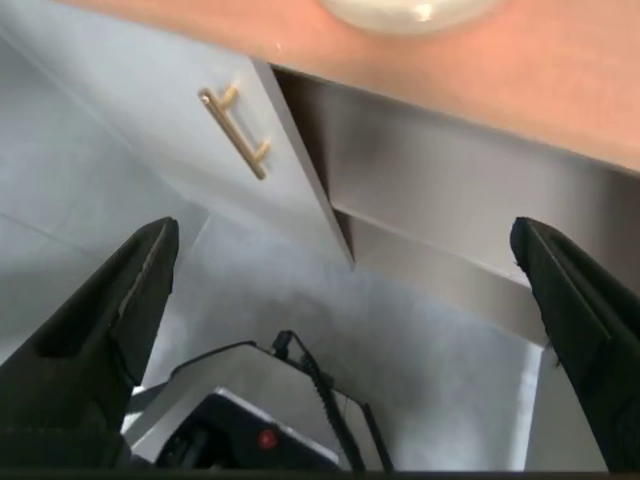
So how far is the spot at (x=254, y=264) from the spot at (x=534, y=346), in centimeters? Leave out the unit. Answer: 63.5
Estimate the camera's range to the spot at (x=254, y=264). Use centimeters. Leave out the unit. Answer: 106.8
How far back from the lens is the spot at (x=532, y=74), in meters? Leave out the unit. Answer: 0.247
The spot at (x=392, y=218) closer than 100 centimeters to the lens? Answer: Yes.
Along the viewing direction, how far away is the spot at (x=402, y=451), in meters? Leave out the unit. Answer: 0.881
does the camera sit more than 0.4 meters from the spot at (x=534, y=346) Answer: Yes.
